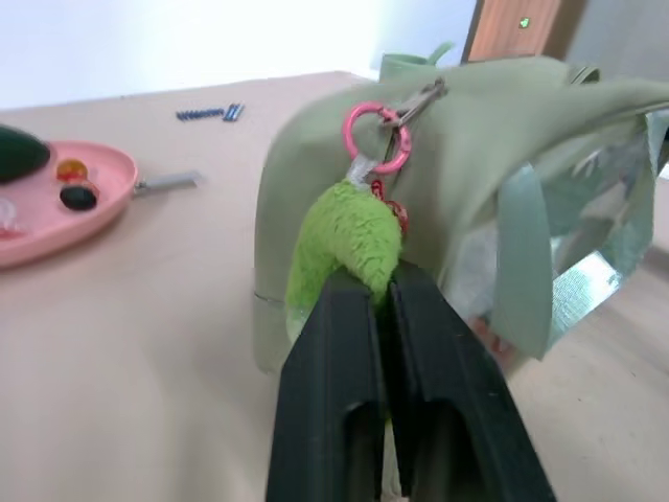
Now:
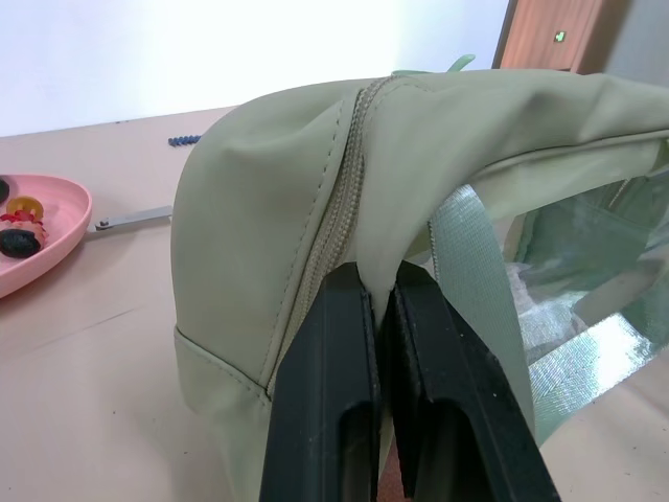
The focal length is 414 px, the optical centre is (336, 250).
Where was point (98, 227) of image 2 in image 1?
[137, 187]
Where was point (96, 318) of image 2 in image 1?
[156, 259]
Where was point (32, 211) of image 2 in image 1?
[80, 172]
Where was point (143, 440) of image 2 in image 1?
[220, 343]
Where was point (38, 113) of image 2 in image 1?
[48, 86]
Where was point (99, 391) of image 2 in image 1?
[175, 311]
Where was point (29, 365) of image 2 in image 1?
[111, 293]
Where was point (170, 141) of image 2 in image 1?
[178, 115]
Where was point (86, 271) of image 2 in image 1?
[135, 223]
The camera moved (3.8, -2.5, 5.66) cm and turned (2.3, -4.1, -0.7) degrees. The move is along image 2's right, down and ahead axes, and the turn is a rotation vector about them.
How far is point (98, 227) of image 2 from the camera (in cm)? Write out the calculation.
Same point in image 1: (137, 187)
Lens distortion: small
Corrected for the turn = (137, 187) rotated by (-2.3, 4.1, 0.7) degrees = (174, 203)
Parallax in x = 174 - 98 = 76 px
Pixels from centre = 174 - 336 = -162 px
Depth = (focal length · move right - pixels from centre · move ahead) / parallax = (414 · 3.8 - (-162) · 5.66) / 76 = (1573.2 - (-916.92)) / 76 = 2490.12 / 76 = 32.8 cm
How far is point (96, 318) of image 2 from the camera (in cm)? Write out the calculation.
Same point in image 1: (156, 259)
Lens distortion: small
Corrected for the turn = (156, 259) rotated by (-2.3, 4.1, 0.7) degrees = (190, 273)
Parallax in x = 190 - 96 = 94 px
Pixels from centre = 190 - 336 = -146 px
Depth = (focal length · move right - pixels from centre · move ahead) / parallax = (414 · 3.8 - (-146) · 5.66) / 94 = (1573.2 - (-826.36)) / 94 = 2399.56 / 94 = 25.5 cm
